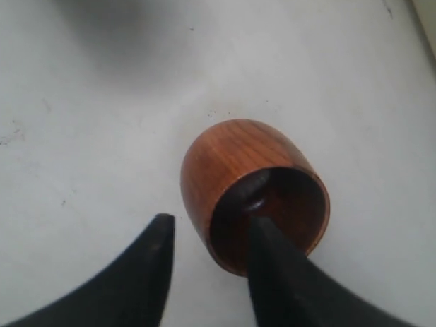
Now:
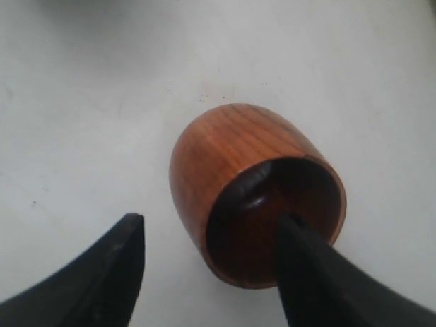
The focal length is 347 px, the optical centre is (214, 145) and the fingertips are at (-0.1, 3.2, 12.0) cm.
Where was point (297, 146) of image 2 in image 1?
[287, 158]
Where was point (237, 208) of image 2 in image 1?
[239, 209]
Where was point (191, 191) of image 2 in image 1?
[199, 193]
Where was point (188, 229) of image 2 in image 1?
[195, 224]
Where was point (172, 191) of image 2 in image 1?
[182, 192]
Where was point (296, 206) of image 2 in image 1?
[289, 209]
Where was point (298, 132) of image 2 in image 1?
[291, 145]
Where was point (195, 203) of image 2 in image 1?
[201, 203]
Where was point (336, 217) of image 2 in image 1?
[322, 219]
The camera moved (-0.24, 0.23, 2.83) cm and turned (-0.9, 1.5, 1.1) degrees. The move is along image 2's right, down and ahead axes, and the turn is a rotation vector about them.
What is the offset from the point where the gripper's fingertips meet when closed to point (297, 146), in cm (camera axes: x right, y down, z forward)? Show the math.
In image 1: (287, 158)
Lens distortion: small
Without the rotation = (287, 158) rotated by (0.9, -1.5, -1.1) degrees = (278, 151)
Shift in x = 278 - 297 = -19 px
Pixels from centre = 278 - 214 = 64 px
Depth = (focal length * move right - pixels from centre * move ahead) / shift = (347 * (-0.24) - 64 * 2.83) / (-19) = (-83.28 - 181.12) / (-19) = -264.4 / (-19) = 13.9 cm
Right of the camera = (x - centre x) * depth / focal length = (297 - 214) * 13.9 / 347 = 3.3 cm
Down from the camera = (y - centre y) * depth / focal length = (146 - 145) * 13.9 / 347 = 0.0 cm
From the fingertips = (right, down, depth) - fingertips = (3.3, 0.0, 13.9) - (-0.1, 3.2, 12.0) = (3.4, -3.2, 1.9) cm
Is that point where the fingertips would close? no
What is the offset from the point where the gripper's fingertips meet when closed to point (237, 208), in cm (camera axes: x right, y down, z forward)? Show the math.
In image 1: (239, 209)
Lens distortion: small
Without the rotation = (239, 209) rotated by (0.9, -1.5, -1.1) degrees = (231, 203)
Shift in x = 231 - 237 = -6 px, too small to triangulate
Depth ~ 20.2 cm
Right of the camera = (x - centre x) * depth / focal length = (237 - 214) * 20.2 / 347 = 1.3 cm
Down from the camera = (y - centre y) * depth / focal length = (208 - 145) * 20.2 / 347 = 3.7 cm
From the fingertips = (right, down, depth) - fingertips = (1.3, 3.7, 20.2) - (-0.1, 3.2, 12.0) = (1.4, 0.5, 8.2) cm
Is that point where the fingertips would close? no
